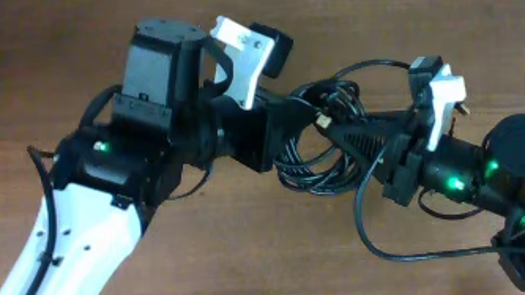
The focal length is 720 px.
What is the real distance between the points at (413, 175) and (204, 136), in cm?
19.4
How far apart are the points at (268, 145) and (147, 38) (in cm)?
15.6
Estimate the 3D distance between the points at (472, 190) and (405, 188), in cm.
6.2
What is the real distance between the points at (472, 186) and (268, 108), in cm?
20.3
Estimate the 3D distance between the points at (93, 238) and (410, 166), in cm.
29.4
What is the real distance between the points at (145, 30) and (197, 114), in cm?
9.2
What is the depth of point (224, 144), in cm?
64.7
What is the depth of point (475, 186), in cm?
67.8
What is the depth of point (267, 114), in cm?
64.5
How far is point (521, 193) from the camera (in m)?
0.614
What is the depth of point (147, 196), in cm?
54.0
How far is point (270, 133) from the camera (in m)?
0.650
